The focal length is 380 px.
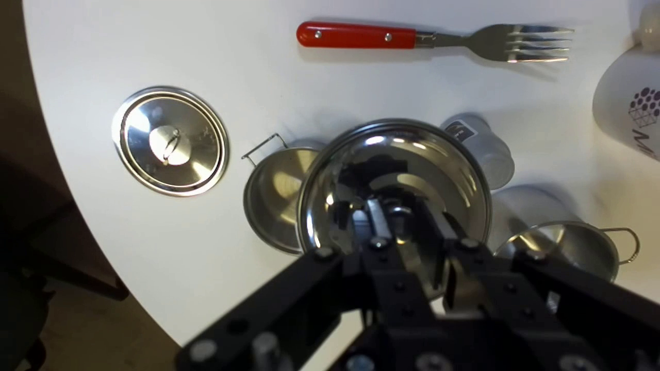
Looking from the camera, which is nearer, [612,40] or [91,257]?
[612,40]

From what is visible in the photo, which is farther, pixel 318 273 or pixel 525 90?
pixel 525 90

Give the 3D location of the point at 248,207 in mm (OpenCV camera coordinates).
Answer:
(-69, 18, 320)

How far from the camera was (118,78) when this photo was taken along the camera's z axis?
31.2 cm

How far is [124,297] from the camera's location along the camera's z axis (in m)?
1.42

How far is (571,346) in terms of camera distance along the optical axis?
0.08 meters

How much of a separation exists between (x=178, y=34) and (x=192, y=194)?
139 mm

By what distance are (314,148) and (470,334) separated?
0.738 feet

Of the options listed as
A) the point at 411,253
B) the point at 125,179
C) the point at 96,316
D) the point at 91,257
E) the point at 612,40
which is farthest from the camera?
the point at 96,316

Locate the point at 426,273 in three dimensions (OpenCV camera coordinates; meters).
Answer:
(0.037, 0.033, 0.145)

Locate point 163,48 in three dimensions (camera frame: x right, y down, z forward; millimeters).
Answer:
(-132, -110, 300)

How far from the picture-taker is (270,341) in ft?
0.29

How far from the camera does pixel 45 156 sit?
123.6 cm

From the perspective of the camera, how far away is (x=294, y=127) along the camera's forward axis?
32.2 cm

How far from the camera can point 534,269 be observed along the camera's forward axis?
11.5 centimetres

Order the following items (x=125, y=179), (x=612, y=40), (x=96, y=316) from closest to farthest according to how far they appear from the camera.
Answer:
(x=612, y=40) → (x=125, y=179) → (x=96, y=316)

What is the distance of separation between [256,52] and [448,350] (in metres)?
0.27

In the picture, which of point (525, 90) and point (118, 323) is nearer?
point (525, 90)

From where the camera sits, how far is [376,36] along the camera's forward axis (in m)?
0.28

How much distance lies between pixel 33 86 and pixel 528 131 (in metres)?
1.36

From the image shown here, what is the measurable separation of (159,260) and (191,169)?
0.392 feet

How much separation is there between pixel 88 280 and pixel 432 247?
1.51 metres

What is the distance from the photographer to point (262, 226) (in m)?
0.33
